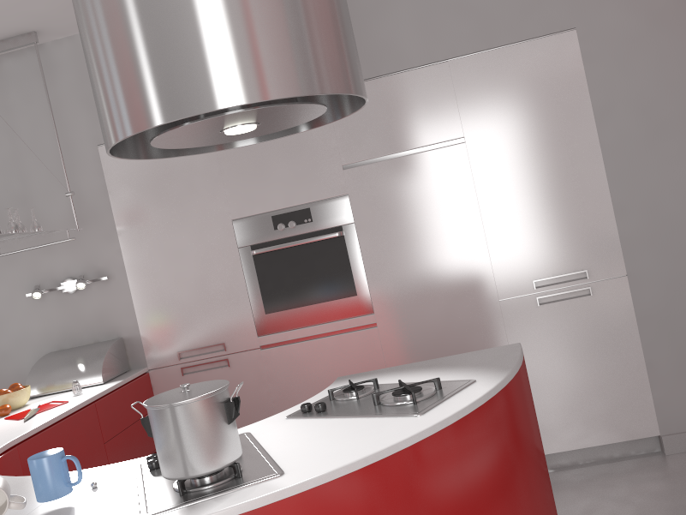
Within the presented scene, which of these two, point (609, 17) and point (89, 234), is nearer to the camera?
point (609, 17)

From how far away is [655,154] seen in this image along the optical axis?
3484 millimetres

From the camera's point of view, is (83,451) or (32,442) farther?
(83,451)

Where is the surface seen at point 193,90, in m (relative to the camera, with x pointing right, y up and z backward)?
(-0.30, 0.34, -1.55)

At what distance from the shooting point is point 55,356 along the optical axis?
3.81 m

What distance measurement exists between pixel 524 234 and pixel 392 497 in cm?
218

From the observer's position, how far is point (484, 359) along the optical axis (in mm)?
2303

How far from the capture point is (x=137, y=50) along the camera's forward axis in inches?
62.1

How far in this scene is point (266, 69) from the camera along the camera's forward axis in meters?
1.57

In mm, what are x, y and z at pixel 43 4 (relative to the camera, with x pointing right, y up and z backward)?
(-1319, 1112, -3337)

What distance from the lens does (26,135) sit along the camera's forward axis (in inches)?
153

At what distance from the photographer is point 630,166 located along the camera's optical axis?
3.50 metres

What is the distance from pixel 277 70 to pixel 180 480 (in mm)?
878

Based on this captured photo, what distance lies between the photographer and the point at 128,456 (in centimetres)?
350

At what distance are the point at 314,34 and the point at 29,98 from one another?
2743 millimetres

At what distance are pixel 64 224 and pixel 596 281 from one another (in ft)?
8.71

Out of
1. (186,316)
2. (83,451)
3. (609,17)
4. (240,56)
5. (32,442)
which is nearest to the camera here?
(240,56)

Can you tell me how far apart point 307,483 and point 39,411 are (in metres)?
2.02

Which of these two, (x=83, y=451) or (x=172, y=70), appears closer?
(x=172, y=70)

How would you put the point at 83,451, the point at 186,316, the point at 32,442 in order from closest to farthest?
the point at 32,442 < the point at 83,451 < the point at 186,316

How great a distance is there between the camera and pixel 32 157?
12.8ft

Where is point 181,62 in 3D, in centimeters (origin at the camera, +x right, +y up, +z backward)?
(-33, 40, -155)

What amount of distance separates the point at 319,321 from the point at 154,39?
2.34m
